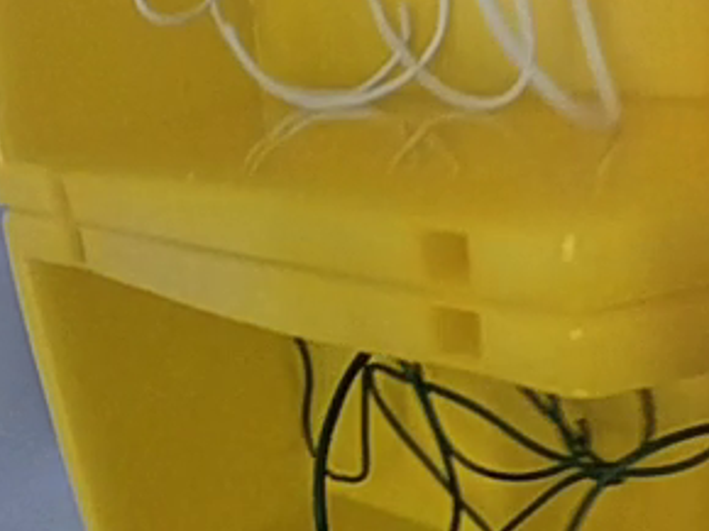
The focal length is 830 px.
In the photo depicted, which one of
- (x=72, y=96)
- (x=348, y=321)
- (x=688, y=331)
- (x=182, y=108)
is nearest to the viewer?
(x=688, y=331)

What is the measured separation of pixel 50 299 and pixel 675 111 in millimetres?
135

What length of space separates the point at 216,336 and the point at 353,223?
117 mm

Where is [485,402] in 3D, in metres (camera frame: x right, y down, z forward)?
(0.031, 0.033, 0.195)

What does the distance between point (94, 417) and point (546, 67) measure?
0.420 ft

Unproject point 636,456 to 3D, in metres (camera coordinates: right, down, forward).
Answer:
(0.060, 0.042, 0.168)

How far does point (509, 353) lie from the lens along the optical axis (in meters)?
0.093

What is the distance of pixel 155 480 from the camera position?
0.659 ft

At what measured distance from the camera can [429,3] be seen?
171mm

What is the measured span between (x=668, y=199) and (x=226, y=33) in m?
0.139

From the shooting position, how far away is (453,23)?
169 mm

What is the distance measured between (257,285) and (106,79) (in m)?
0.086

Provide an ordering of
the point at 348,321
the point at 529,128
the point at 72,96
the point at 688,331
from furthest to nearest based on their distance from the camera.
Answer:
the point at 72,96 → the point at 529,128 → the point at 348,321 → the point at 688,331

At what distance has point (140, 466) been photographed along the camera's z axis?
198 mm

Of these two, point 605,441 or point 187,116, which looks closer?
point 605,441

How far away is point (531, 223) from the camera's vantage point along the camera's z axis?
0.087 m

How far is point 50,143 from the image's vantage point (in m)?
0.171

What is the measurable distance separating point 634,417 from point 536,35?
83 mm

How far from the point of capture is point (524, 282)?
0.289ft

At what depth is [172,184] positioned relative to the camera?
0.416ft

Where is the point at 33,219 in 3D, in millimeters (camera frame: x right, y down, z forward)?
(-67, -9, 163)

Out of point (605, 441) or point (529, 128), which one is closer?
point (529, 128)

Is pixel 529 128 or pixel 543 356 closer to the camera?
pixel 543 356
